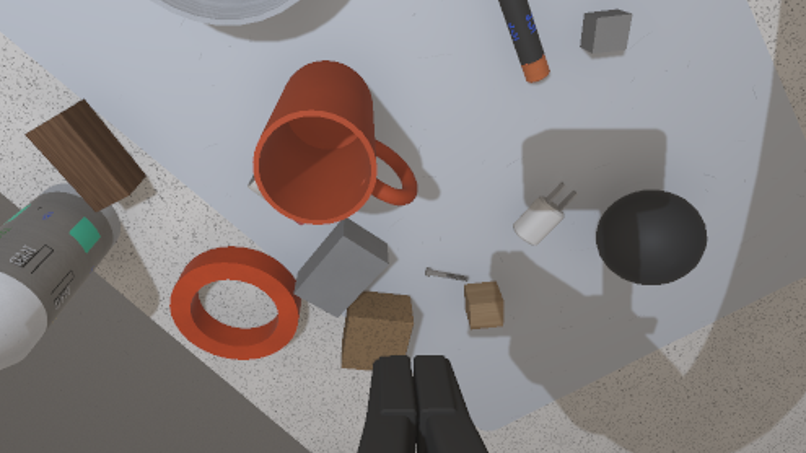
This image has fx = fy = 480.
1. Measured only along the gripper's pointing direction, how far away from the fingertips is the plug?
About 23.7 centimetres
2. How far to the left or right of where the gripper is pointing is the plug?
12.3 centimetres right
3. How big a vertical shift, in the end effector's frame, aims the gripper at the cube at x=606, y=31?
6.5 centimetres up
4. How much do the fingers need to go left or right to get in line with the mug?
4.3 centimetres left
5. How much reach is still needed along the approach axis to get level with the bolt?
About 25.6 centimetres
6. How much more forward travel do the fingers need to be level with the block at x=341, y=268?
About 22.9 centimetres
